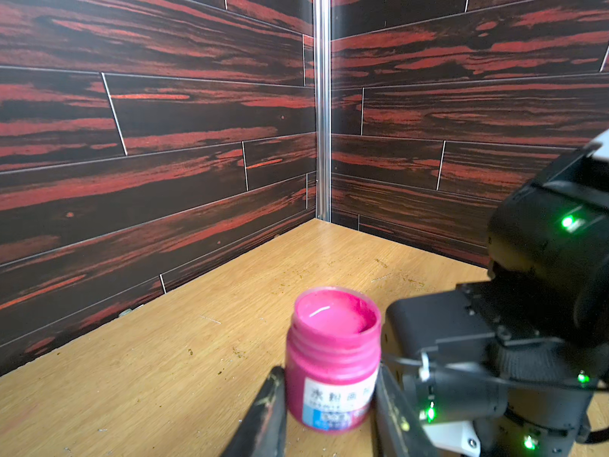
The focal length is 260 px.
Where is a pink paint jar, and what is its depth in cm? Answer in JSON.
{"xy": [333, 343], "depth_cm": 7.1}
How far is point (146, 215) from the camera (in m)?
0.463
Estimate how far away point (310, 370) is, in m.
0.074
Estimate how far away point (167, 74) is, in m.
0.431
